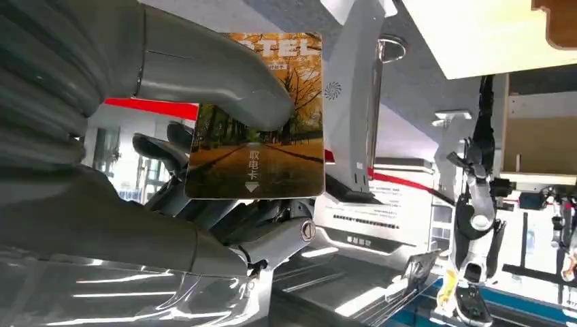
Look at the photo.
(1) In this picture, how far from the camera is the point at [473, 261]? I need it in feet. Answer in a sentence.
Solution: That's 5.4 ft.
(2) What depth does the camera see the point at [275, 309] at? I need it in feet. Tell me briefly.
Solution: Estimated at 12.8 ft.
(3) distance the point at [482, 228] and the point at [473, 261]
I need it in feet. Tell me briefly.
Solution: 0.6 ft
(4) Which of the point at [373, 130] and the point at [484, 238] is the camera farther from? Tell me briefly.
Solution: Looks like the point at [373, 130].
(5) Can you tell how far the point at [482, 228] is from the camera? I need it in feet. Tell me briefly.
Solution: Looks like 5.3 ft.
